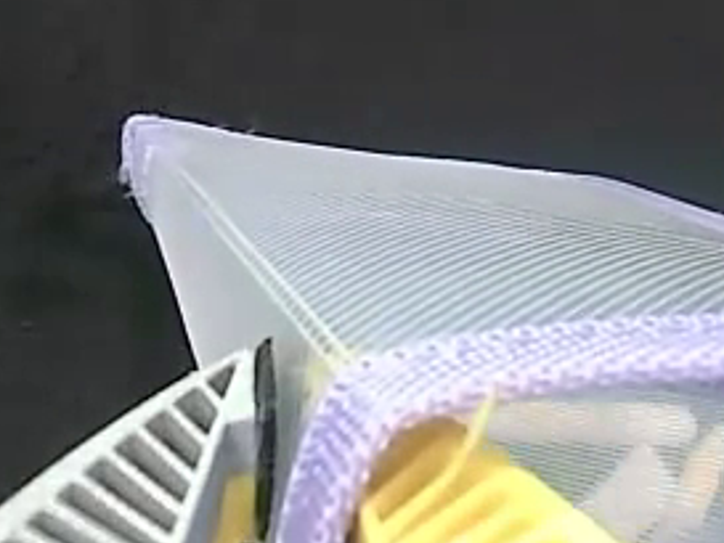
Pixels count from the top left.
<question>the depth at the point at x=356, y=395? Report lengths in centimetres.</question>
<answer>About 11.1 centimetres</answer>
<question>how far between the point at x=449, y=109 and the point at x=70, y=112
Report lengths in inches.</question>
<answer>About 4.4 inches</answer>
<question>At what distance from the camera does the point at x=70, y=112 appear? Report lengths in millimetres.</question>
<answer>About 321 millimetres</answer>
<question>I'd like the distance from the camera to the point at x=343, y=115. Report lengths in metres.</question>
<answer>About 0.346 metres</answer>
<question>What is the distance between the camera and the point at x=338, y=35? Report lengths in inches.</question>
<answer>About 14.0 inches</answer>
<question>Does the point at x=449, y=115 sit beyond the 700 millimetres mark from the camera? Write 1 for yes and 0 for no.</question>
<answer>0</answer>
